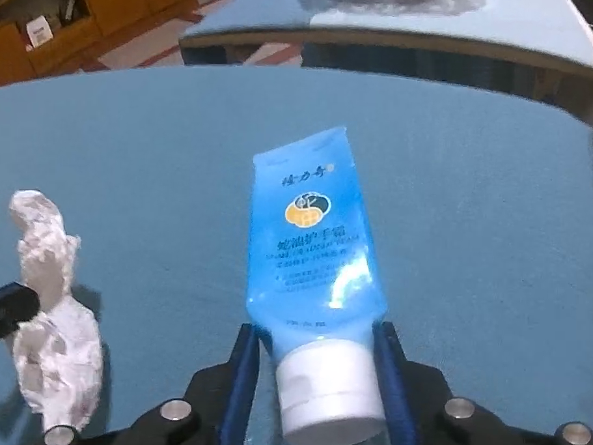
To approach the blue tube from the side facing the white tissue, do I come in from the left or right, in the camera view? left
Using only one horizontal arrow key, which one, right or left, walks a crosshair from the white tissue onto the blue tube? right
